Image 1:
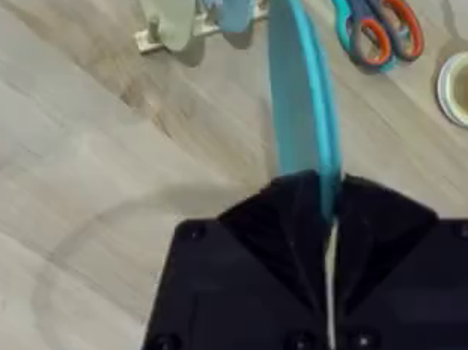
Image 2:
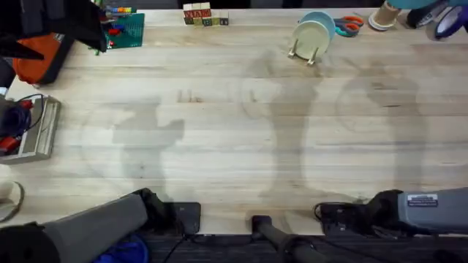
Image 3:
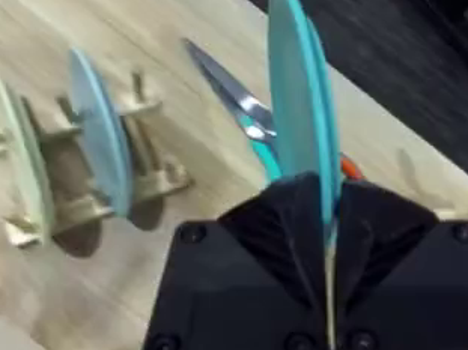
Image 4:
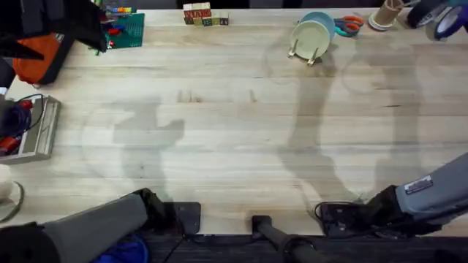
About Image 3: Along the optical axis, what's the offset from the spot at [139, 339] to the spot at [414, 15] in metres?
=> ~1.132 metres.
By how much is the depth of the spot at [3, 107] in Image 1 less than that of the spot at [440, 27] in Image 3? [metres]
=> 1.018 metres.
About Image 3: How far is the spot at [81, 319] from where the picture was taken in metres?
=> ~0.414 metres.
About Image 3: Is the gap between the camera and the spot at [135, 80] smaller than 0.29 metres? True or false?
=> False.
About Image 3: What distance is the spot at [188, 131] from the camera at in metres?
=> ~0.456 metres.
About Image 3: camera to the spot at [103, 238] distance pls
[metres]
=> ~0.428 metres.
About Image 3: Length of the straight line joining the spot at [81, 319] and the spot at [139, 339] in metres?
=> ~0.042 metres.
